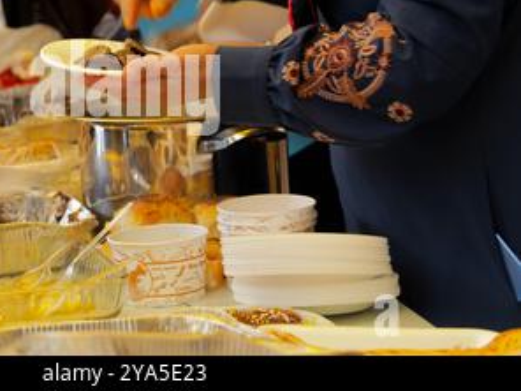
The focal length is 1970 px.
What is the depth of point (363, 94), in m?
2.043
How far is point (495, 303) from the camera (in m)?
2.165
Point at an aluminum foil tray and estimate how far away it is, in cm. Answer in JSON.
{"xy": [117, 340], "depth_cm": 163.5}
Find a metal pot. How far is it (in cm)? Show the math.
Pixel: (162, 161)
Edges: (81, 164), (286, 152)
Apparent size = sqrt((286 - 81)^2 + (164 - 152)^2) = 205 px
Physical size: about 26.7 cm
Distance = focal length * physical size / apparent size = 1970 * 26.7 / 205 = 256.6 cm
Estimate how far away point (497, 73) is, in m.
2.120
